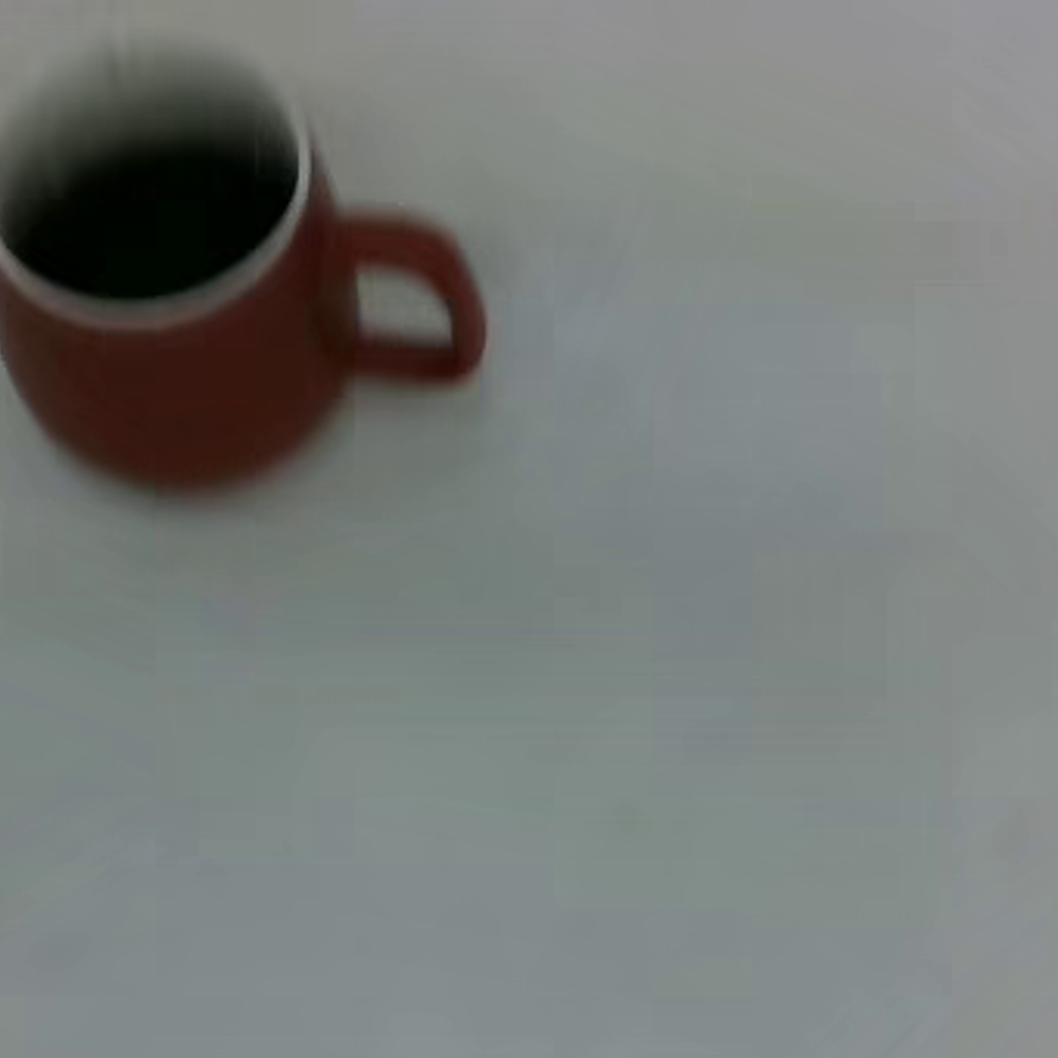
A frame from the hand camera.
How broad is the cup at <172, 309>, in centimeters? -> About 9.4 cm.
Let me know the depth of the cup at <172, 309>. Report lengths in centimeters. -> 44.3 cm from the camera.
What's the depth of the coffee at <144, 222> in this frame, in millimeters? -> That's 514 mm.
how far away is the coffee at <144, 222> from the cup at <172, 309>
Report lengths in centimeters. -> Roughly 8.3 cm in a straight line.
